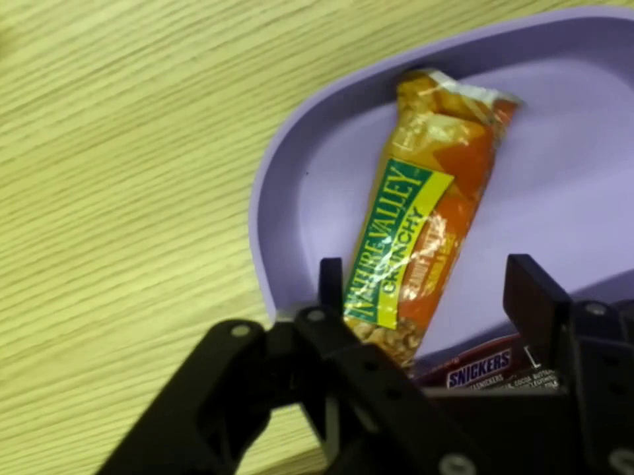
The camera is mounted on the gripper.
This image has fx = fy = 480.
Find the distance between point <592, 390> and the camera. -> 8.3 cm, roughly.
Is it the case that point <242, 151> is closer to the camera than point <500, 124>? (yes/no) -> No.
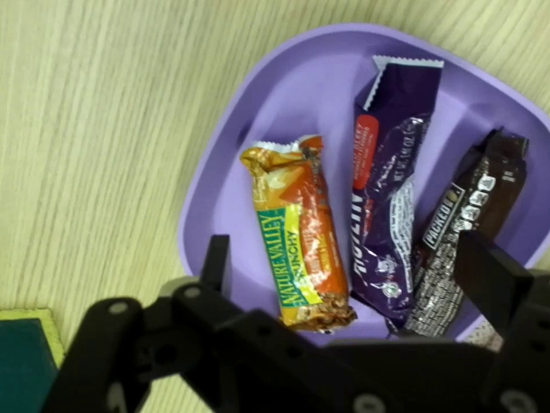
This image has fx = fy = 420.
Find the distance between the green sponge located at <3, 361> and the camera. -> 29.2 cm, roughly.
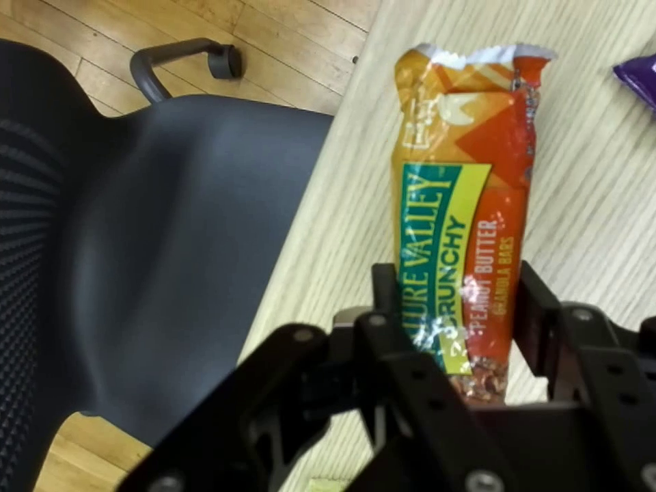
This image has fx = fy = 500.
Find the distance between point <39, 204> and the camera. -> 45.2 cm, roughly.
